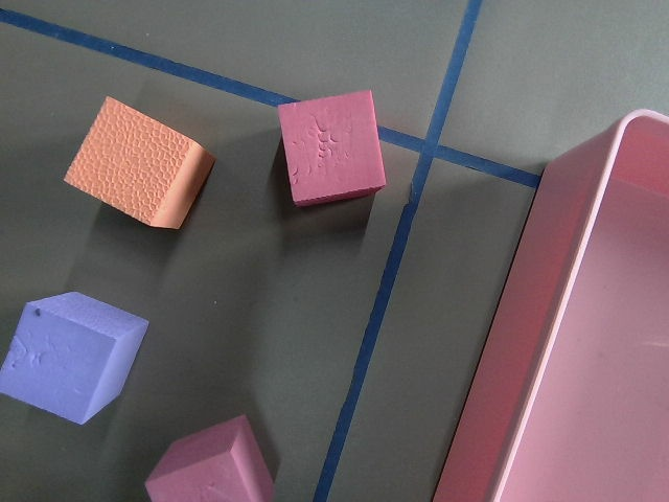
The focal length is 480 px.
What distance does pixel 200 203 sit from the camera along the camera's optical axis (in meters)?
0.356

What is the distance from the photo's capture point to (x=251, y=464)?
1.085 feet

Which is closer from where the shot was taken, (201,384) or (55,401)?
(55,401)

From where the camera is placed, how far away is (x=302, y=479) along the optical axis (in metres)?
0.364

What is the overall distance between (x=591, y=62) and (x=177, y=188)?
0.314 metres

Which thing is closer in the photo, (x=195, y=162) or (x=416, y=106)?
(x=195, y=162)

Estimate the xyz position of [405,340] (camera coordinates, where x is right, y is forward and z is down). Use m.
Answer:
(0.052, 0.363, 0.068)

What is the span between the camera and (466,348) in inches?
14.35

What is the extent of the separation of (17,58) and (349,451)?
37.9cm

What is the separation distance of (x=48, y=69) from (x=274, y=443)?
322mm

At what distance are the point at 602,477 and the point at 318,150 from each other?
1.070 feet

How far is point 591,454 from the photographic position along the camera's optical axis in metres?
0.367

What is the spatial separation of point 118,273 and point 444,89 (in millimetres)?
277

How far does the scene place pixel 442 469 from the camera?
36.7 centimetres

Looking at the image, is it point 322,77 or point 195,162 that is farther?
point 322,77

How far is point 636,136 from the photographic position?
0.942 feet

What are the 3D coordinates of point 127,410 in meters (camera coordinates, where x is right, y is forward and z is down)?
(-0.155, 0.359, 0.120)

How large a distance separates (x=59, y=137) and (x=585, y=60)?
1.293ft

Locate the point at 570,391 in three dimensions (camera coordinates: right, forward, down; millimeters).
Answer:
(177, 365, 108)

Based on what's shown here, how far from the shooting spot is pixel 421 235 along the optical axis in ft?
1.185

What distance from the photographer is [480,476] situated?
0.295m
